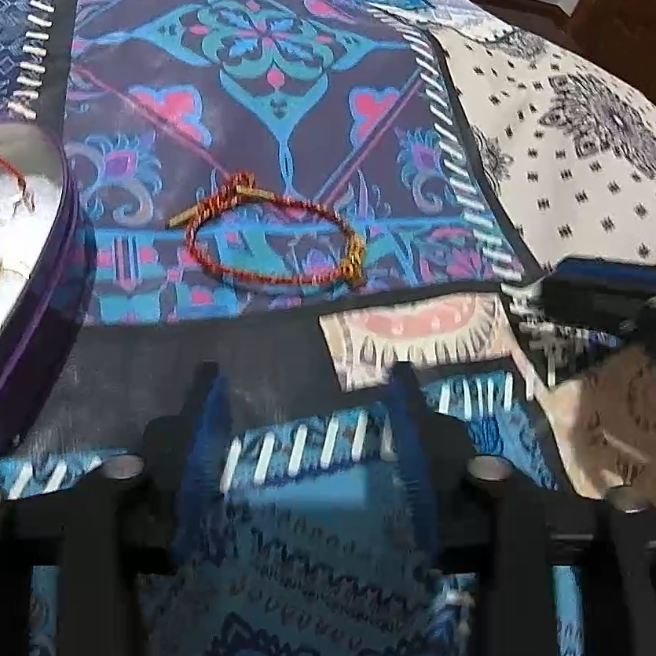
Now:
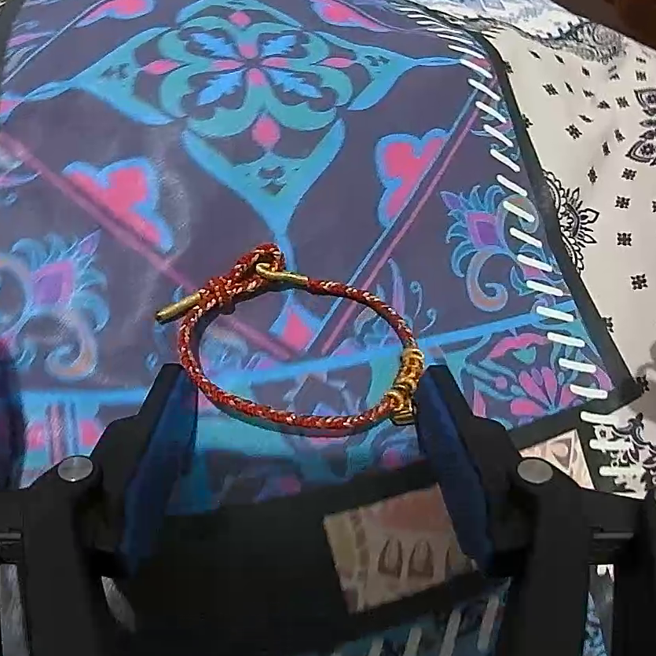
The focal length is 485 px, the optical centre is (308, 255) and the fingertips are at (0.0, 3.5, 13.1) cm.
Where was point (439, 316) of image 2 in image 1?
[393, 209]
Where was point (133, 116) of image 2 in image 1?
[183, 59]
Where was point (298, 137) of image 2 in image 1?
[297, 83]
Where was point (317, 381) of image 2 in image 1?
[309, 237]
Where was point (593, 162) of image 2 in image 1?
[510, 123]
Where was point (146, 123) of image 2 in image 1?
[192, 64]
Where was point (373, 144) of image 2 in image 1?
[347, 93]
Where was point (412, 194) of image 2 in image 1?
[374, 127]
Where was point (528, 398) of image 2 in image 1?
[459, 266]
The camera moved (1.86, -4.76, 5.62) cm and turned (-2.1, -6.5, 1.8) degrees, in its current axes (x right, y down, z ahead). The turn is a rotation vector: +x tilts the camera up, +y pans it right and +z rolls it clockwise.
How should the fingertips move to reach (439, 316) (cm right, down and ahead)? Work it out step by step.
Match in image 1: (393, 209)
Lens distortion: small
Corrected for the turn = (393, 209) rotated by (2.1, 6.5, -1.8) degrees = (450, 186)
Disparity in y = 186 - 316 = -130 px
Pixels from centre = 186 - 255 = -69 px
Depth = (focal length * move down - pixels from centre * move ahead) / disparity = (485 * (-4.76) - (-69) * 5.62) / (-130) = (-2308.6 - (-387.78)) / (-130) = -1920.82 / (-130) = 14.8 cm
Right of the camera = (x - centre x) * depth / focal length = (439 - 308) * 14.8 / 485 = 4.0 cm
Down from the camera = (y - centre y) * depth / focal length = (316 - 255) * 14.8 / 485 = 1.9 cm
Offset = (right, down, depth) - fingertips = (4.0, 1.9, 14.8) - (0.0, 3.5, 13.1) = (4.0, -1.6, 1.7) cm
Between the fingers? no
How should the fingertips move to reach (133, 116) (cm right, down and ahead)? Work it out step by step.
Match in image 1: (183, 59)
Lens distortion: noticeable, but triangulation still works here
Corrected for the turn = (183, 59) rotated by (2.1, 6.5, -1.8) degrees = (233, 46)
Disparity in x = 233 - 133 = 100 px
Pixels from centre = 233 - 308 = -75 px
Depth = (focal length * move right - pixels from centre * move ahead) / disparity = (485 * 1.86 - (-75) * 5.62) / 100 = (902.1 - (-421.5)) / 100 = 1323.6 / 100 = 13.2 cm
Right of the camera ≈ -5.1 cm
Down from the camera ≈ -4.1 cm
Offset = (right, down, depth) - fingertips = (-5.1, -4.1, 13.2) - (0.0, 3.5, 13.1) = (-5.1, -7.6, 0.1) cm
Between the fingers? no
